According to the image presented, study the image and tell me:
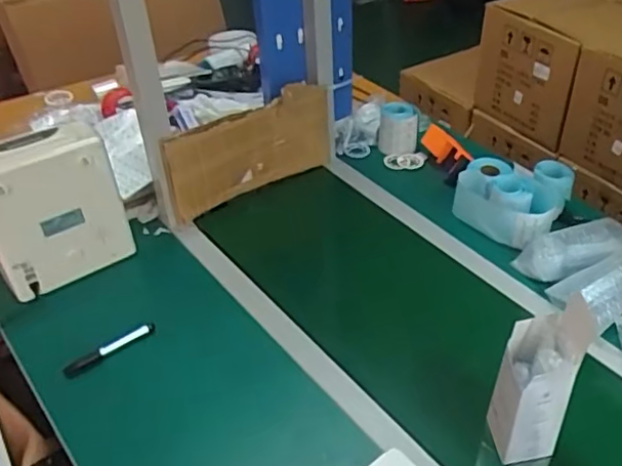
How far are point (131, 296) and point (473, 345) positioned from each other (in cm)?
58.1

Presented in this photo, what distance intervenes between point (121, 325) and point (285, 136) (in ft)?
1.55

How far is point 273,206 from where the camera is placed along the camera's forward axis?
125.7 centimetres

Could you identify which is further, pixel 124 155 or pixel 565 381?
pixel 124 155

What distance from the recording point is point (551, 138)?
179.6 cm

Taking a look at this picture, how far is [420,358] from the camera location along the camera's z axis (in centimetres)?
107.0

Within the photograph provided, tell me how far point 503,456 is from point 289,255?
602 millimetres

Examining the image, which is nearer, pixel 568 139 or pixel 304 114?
pixel 304 114

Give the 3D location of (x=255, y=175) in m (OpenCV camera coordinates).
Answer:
(-0.105, -0.117, 1.248)

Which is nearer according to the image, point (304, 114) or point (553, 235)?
point (553, 235)

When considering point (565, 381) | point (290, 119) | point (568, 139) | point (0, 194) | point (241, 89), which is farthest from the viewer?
point (568, 139)

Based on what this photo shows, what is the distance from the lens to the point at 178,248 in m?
1.14

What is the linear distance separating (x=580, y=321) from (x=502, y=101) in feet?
4.39

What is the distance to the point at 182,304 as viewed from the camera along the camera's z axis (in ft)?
3.34

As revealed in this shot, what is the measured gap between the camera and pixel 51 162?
3.199 ft

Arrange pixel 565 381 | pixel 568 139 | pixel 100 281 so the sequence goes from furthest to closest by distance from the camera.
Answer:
pixel 568 139 > pixel 100 281 > pixel 565 381

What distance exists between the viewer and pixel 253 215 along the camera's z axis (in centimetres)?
124.9

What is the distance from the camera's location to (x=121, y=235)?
1.09 metres

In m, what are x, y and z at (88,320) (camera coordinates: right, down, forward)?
(-0.340, 0.135, 1.023)

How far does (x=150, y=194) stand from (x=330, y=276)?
388mm

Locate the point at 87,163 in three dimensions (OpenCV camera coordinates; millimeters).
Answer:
(-341, -111, 1013)

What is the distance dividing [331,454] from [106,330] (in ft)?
1.36

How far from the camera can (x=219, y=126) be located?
113.8 centimetres
